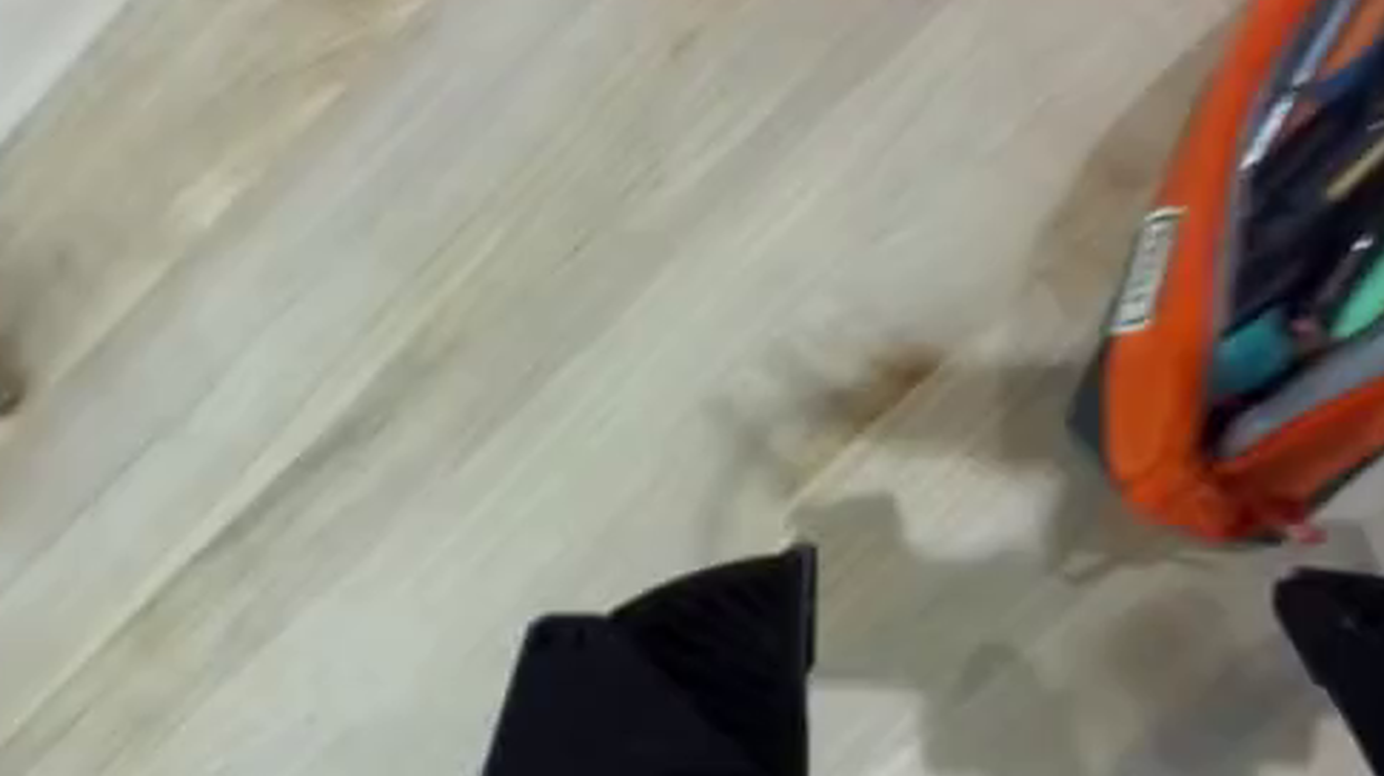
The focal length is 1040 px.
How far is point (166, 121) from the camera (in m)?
0.407
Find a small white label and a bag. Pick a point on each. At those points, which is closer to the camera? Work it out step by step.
Small white label: at (1151, 261), depth ≈ 29.8 cm
Bag: at (1219, 466), depth ≈ 26.9 cm
Comparison: 26.9 < 29.8
Closer to the camera: bag
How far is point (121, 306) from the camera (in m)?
0.413
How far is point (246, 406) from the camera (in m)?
0.404
